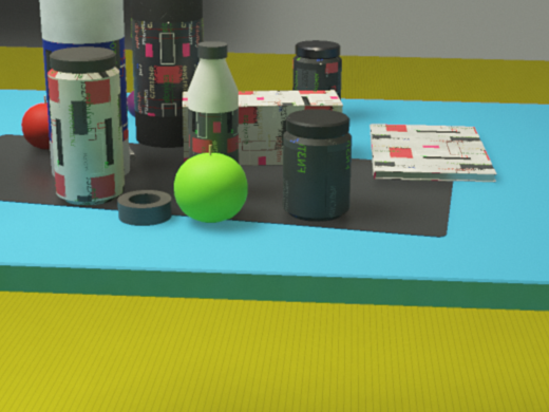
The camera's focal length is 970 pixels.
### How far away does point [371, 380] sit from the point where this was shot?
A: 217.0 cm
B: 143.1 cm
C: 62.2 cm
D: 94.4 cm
A

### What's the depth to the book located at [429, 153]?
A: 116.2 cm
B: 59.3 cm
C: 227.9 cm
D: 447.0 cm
A

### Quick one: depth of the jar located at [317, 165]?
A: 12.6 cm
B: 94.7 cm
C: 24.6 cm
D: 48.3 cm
B

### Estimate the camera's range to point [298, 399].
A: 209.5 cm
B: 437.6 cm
A

